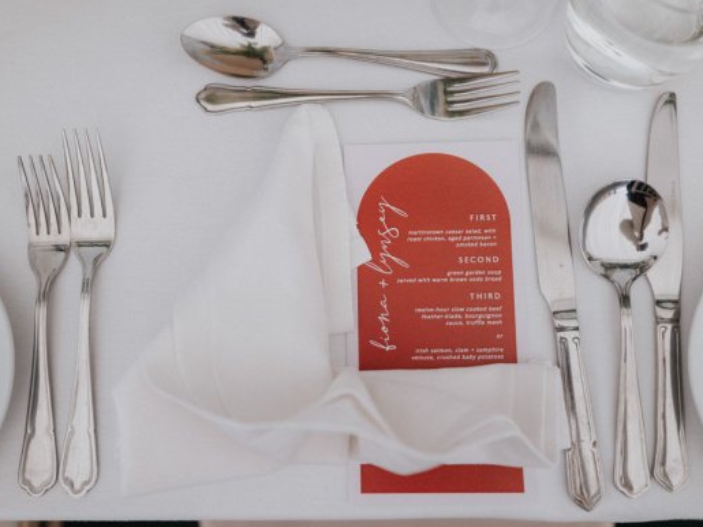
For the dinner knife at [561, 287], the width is 1.8 cm.
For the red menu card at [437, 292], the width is 8.6 cm.
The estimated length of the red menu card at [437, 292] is 18.9 cm.
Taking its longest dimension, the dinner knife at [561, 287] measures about 23.6 cm.
